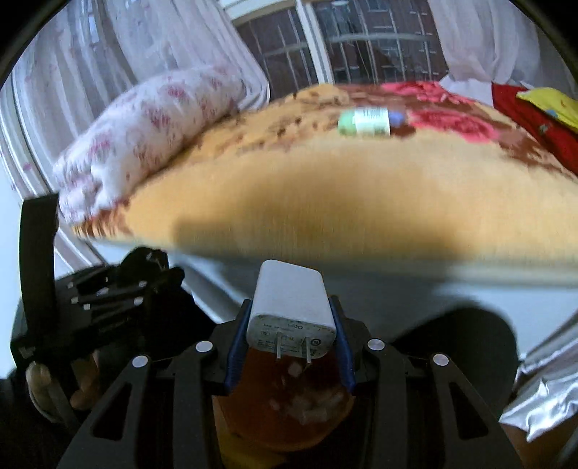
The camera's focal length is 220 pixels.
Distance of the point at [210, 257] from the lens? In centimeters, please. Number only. 26.3
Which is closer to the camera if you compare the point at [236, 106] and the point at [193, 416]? point at [193, 416]
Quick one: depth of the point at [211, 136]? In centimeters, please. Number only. 51.5
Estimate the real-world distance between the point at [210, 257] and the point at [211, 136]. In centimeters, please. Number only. 41.9
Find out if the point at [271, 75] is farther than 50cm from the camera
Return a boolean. true
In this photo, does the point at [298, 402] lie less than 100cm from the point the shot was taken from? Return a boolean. true
